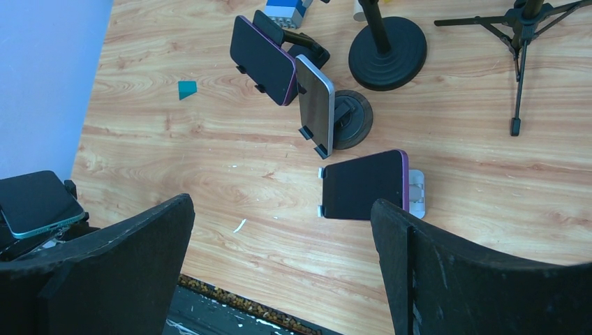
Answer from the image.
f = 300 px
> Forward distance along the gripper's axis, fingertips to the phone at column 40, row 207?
5 in
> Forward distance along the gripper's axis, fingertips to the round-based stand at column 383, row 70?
12 in
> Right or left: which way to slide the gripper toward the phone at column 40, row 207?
left
